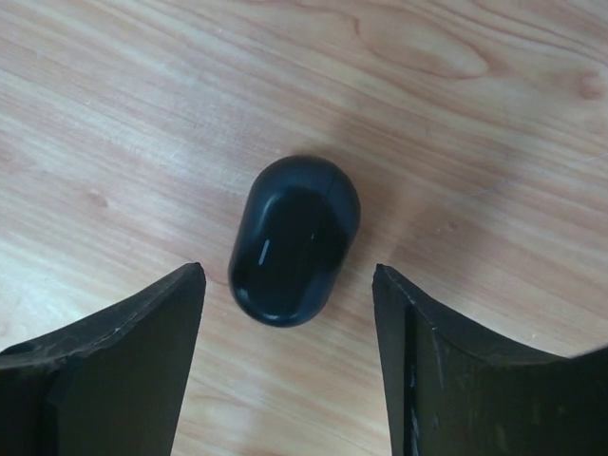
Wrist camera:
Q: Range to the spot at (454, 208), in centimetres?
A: 14.7 cm.
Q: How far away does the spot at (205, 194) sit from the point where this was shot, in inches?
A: 6.3 in.
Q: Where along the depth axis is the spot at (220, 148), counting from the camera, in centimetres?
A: 15.3 cm.
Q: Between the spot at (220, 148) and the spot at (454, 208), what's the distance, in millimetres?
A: 89 mm.
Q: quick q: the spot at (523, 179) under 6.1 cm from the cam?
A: No.
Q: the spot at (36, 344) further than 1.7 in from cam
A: Yes.
